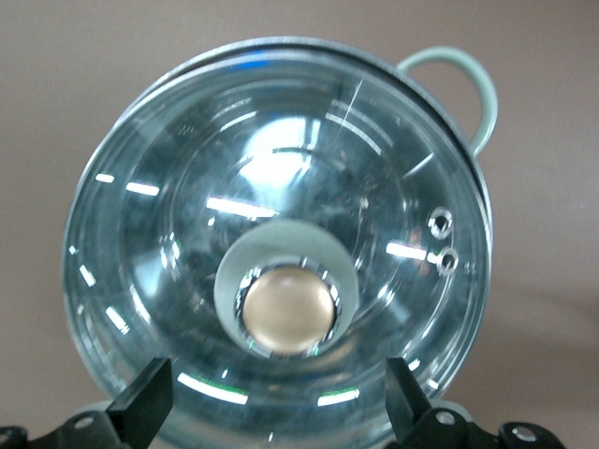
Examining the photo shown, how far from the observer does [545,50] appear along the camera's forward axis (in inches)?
12.82

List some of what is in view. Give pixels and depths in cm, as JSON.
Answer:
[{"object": "round knob", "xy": [286, 310], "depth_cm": 15.2}]

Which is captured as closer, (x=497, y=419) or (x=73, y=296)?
(x=73, y=296)

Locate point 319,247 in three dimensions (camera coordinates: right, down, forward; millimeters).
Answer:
(8, 9, 169)

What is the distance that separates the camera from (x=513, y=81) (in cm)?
33.0

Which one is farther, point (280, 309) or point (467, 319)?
point (467, 319)

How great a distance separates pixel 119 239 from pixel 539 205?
14.76 inches

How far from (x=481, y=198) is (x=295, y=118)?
12.2 cm

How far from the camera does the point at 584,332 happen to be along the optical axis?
15.45 inches

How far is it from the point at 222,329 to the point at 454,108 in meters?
0.278

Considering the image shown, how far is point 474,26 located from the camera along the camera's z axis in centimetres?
31.8

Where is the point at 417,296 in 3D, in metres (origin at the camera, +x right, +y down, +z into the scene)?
(0.075, 0.044, 0.237)

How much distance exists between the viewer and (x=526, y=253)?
36.8cm

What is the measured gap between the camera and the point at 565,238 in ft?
1.204

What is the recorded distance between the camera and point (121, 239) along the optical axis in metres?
0.223

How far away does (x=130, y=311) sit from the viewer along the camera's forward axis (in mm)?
229

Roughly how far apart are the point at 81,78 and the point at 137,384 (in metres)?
0.290
